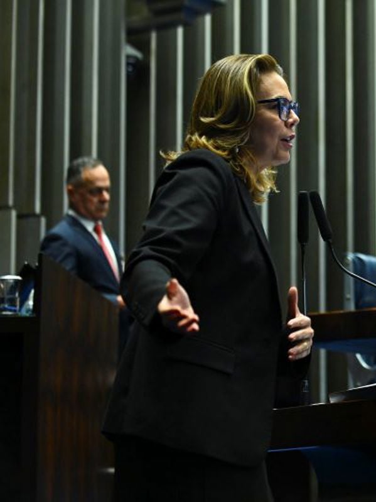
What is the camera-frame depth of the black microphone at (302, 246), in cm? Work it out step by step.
Edge pixels: (304, 191), (302, 404)
Actual span across the view ~ 37.0 cm
Apparent span = sqrt((304 - 302)**2 + (404 - 191)**2) = 213 px
Focal length ~ 2500 px
Distance = focal length * actual span / apparent span = 2500 * 37.0 / 213 = 434.3 cm
